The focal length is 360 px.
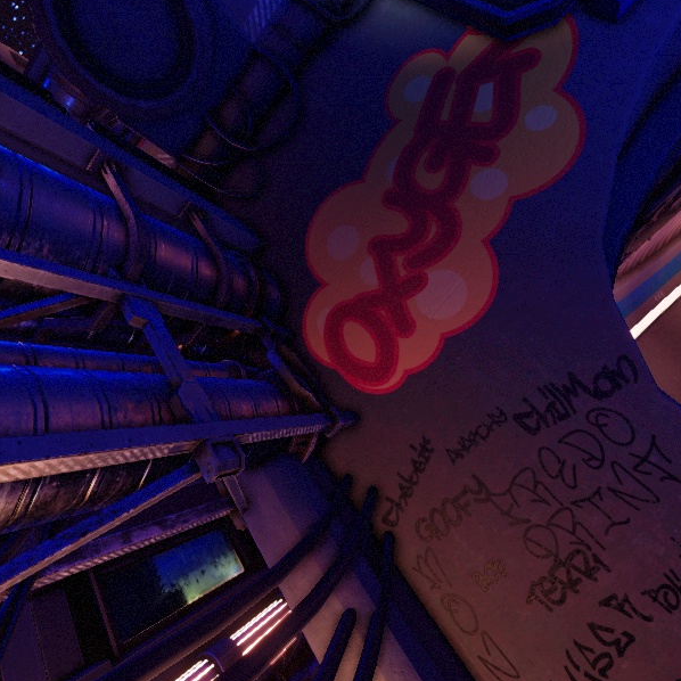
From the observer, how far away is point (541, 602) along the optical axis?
4960mm

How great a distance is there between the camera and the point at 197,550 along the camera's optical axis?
7999mm

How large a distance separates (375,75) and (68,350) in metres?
7.46

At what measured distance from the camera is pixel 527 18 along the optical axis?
18.1ft

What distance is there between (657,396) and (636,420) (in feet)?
1.32

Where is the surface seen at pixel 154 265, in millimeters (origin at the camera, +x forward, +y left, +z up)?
(5025, 2558, 1028)

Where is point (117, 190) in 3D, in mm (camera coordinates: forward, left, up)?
(4898, 2982, 2010)

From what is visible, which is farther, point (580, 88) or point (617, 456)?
point (580, 88)

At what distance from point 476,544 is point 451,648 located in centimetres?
152

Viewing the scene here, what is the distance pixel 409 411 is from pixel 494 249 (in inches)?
118

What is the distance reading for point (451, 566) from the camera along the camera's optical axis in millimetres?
5535

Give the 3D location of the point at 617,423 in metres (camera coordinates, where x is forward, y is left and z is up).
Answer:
(4.84, -3.70, -1.10)

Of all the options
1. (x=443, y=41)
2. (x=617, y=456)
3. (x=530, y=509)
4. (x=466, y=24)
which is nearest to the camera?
(x=617, y=456)

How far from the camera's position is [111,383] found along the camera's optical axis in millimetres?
3510

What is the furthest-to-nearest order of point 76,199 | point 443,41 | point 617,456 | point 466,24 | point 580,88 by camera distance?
point 443,41
point 466,24
point 580,88
point 617,456
point 76,199

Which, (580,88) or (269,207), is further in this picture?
(269,207)

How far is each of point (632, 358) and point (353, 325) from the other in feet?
13.9

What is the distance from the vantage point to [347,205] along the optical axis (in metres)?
7.30

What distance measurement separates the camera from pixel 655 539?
4.51 meters

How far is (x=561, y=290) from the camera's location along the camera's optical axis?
535 centimetres

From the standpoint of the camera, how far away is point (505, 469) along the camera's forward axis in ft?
17.7

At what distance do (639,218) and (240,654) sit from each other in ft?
44.4

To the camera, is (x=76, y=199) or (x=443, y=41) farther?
(x=443, y=41)
